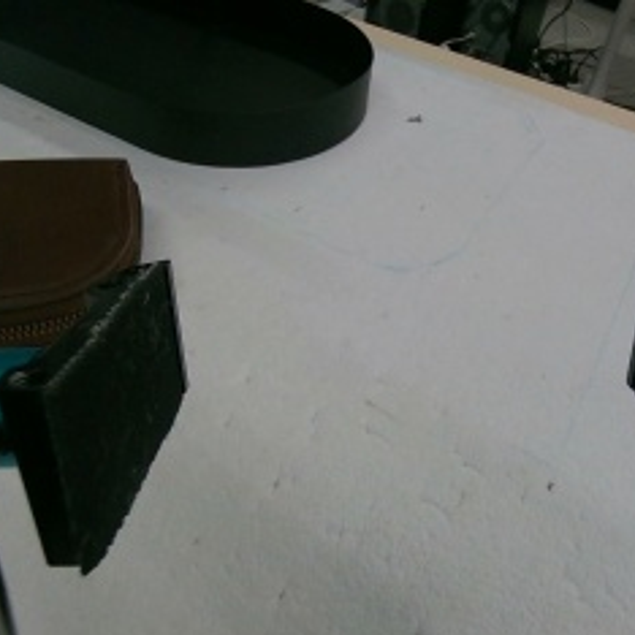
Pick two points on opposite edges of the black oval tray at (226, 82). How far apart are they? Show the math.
Real size ≈ 20.4 cm
Edge pixels: (1, 82), (367, 82)
Size in pixels = 367 - 1 = 366 px
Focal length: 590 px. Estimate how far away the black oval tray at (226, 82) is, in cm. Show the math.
Depth = focal length · real size / size in pixels = 590 · 20.4 / 366 = 32.9 cm
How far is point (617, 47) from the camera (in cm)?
159.0
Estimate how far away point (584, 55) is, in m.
1.955
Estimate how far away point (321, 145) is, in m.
0.306
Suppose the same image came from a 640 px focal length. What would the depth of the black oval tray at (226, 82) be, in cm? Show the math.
Depth = focal length · real size / size in pixels = 640 · 20.4 / 366 = 35.7 cm
